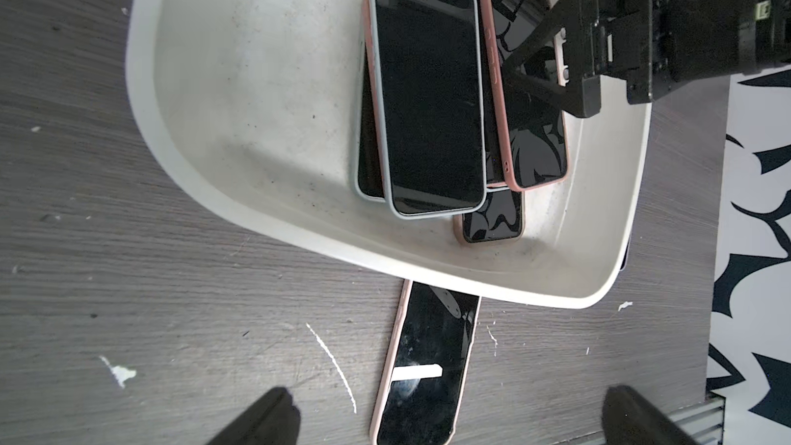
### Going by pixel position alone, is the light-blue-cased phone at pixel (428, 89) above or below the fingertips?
above

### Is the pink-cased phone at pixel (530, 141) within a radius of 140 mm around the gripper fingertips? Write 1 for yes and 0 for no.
0

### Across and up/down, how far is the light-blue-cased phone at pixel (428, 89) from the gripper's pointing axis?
left 8 mm, up 62 mm

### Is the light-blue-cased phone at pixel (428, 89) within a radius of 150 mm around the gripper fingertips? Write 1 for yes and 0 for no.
0

